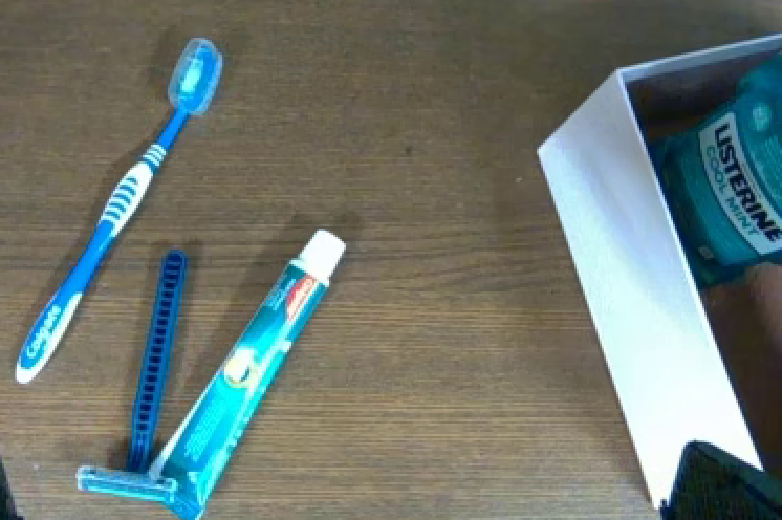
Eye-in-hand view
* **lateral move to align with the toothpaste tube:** left 72 millimetres
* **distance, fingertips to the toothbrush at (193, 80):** 279 millimetres
